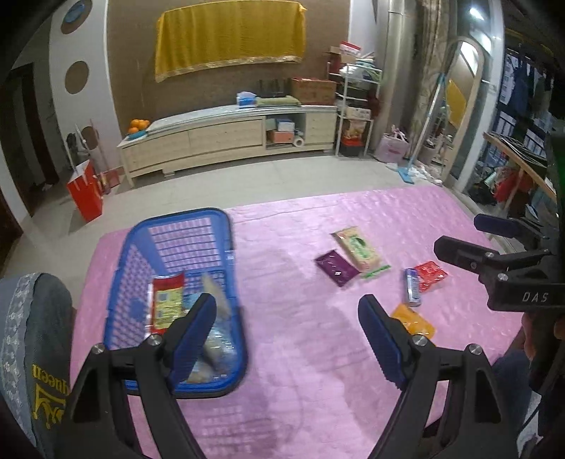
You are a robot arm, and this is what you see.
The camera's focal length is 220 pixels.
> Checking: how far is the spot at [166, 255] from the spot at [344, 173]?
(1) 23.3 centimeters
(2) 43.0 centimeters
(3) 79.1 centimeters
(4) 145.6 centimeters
4
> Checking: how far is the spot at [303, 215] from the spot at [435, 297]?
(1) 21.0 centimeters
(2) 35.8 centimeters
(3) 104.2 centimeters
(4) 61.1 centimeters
2
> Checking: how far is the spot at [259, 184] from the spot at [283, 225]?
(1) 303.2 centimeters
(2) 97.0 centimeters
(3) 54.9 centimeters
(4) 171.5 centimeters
2
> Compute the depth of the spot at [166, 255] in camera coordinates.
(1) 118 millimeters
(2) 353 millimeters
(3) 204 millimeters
2
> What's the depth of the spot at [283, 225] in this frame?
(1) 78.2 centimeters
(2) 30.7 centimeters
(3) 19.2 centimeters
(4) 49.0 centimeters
4
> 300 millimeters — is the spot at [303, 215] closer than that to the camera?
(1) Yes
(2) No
2
